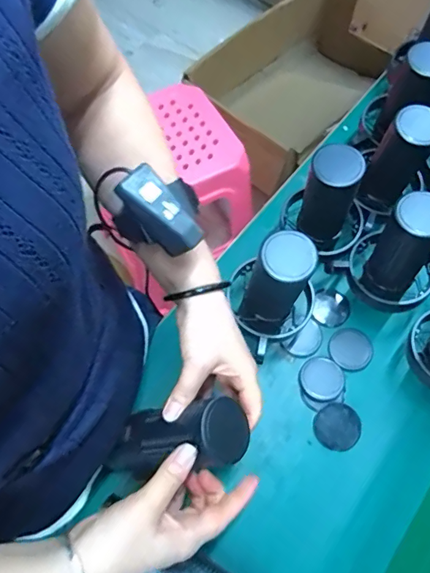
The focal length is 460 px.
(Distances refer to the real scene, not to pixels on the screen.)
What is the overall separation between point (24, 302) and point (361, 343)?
0.445 metres

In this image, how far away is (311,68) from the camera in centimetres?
152.4

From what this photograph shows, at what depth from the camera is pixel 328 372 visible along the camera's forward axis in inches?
21.02

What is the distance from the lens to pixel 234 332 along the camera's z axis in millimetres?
397

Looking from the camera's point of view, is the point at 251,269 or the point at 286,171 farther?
the point at 286,171

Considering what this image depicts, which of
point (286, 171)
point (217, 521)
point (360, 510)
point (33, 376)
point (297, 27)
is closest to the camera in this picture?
point (33, 376)

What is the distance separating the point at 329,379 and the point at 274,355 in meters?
0.070

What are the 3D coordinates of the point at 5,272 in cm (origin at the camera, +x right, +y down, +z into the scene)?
(-8.3, -0.5, 18.0)

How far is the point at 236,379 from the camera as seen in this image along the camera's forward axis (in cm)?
40.2

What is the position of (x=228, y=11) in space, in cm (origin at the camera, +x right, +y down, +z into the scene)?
(5.7, -118.1, 196.3)

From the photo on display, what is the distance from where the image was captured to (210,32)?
6.301 feet

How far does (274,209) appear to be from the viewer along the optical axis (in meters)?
0.623

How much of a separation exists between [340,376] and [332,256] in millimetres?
141

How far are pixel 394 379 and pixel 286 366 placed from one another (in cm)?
12.9

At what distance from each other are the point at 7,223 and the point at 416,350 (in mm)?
449

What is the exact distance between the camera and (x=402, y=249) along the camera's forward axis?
55.7 centimetres

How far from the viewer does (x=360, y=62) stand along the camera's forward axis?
154.3 cm

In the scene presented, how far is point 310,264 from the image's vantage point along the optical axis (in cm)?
41.6

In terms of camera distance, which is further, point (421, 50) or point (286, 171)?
point (286, 171)

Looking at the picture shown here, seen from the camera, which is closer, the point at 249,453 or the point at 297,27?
the point at 249,453

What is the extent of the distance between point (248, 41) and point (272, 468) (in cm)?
133.3

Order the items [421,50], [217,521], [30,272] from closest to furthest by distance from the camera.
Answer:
[30,272]
[217,521]
[421,50]

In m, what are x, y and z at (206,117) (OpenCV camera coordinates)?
(-0.019, -0.387, 1.046)
